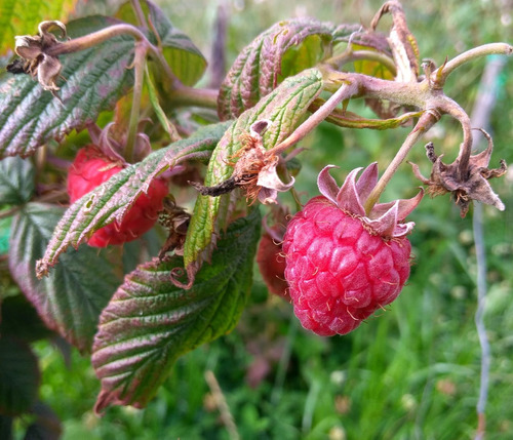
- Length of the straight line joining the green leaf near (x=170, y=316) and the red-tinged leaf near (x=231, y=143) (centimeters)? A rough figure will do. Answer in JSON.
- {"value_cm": 4}
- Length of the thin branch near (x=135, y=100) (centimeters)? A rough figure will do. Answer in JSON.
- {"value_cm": 2}
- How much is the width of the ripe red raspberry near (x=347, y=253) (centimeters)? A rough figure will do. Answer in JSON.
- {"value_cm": 2}
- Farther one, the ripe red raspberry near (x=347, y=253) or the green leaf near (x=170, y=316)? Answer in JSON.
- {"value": "green leaf"}
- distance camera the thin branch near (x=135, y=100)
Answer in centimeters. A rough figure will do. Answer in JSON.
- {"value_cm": 14}
